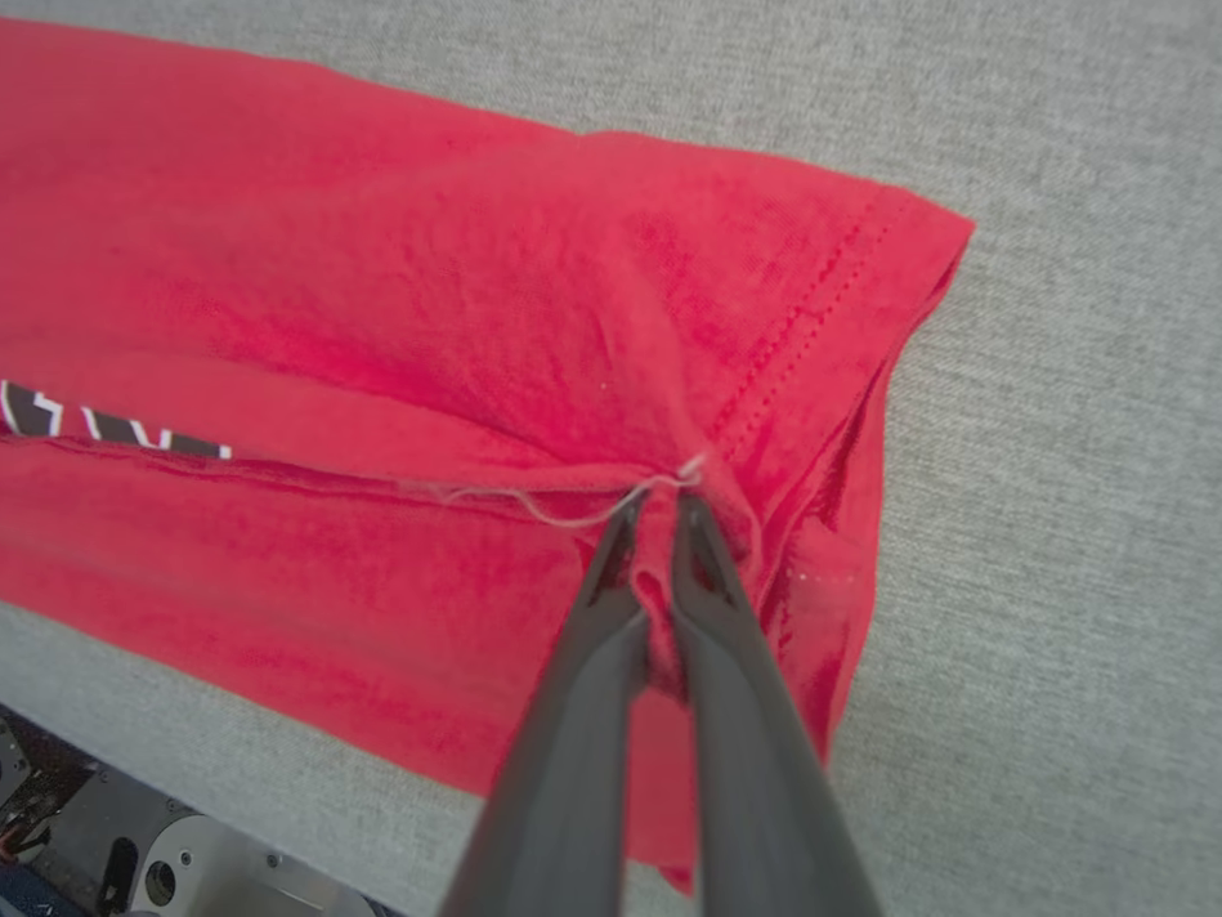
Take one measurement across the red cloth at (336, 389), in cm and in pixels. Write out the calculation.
Physical span ≈ 14.4 cm
Edges: (273, 707), (396, 91)
Span in pixels = √((396 − 273)² + (707 − 91)²) = 628 px
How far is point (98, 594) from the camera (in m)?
0.16
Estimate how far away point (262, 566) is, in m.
0.14
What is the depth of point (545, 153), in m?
0.12
